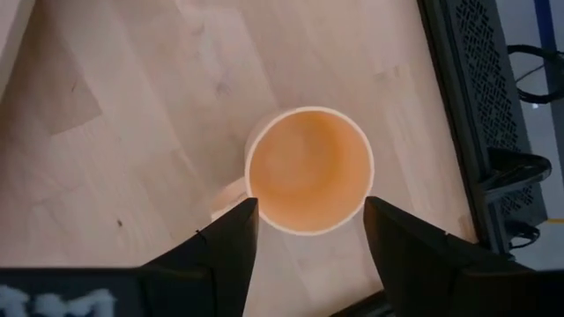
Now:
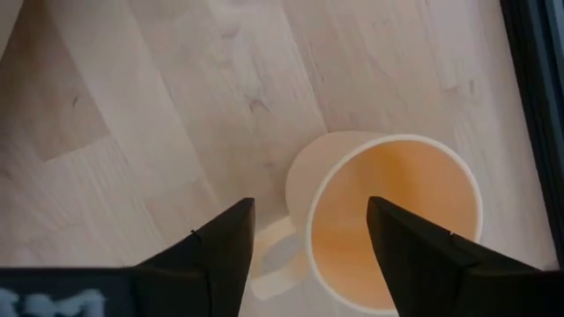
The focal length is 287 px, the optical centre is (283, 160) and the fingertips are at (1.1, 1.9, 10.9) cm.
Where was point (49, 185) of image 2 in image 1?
[56, 155]
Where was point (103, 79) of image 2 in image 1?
[96, 71]
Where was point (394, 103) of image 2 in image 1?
[333, 85]
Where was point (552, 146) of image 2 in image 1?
[460, 119]
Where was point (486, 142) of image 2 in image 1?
[410, 116]
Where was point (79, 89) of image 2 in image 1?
[77, 79]
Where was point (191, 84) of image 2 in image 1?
[168, 73]
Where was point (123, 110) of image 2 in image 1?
[113, 95]
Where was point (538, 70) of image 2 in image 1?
[445, 57]
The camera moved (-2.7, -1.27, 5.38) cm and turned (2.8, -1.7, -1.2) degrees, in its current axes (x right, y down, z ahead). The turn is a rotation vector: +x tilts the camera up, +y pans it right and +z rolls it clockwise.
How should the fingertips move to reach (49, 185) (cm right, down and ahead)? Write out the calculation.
In image 1: (56, 155)
Lens distortion: small
Without the rotation = (56, 155) rotated by (-2.8, 1.7, 1.2) degrees = (70, 164)
Parallax in x = 70 − 49 = 21 px
Pixels from centre = 70 − 283 = -213 px
Depth = (focal length × move right − pixels from centre × move ahead) ÷ parallax = (287 × (-2.7) − (-213) × 5.38) ÷ 21 = (-774.9 − (-1145.94)) ÷ 21 = 371.04 ÷ 21 = 17.7 cm
Right of the camera ≈ -14.6 cm
Down from the camera ≈ 1.6 cm
From the fingertips = (right, down, depth) − fingertips = (-14.6, 1.6, 17.7) − (1.1, 1.9, 10.9) = (-15.7, -0.3, 6.8) cm
Would closing now pinch that exact spot? no
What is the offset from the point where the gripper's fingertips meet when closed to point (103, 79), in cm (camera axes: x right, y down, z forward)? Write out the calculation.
In image 1: (96, 71)
Lens distortion: small
Without the rotation = (96, 71) rotated by (-2.8, 1.7, 1.2) degrees = (112, 84)
Parallax in x = 112 − 103 = 9 px, too small to triangulate
Depth by eye ≈ 18.4 cm
Right of the camera ≈ -11.7 cm
Down from the camera ≈ -5.2 cm
From the fingertips = (right, down, depth) − fingertips = (-11.7, -5.2, 18.4) − (1.1, 1.9, 10.9) = (-12.8, -7.1, 7.5) cm
Would closing now pinch that exact spot? no
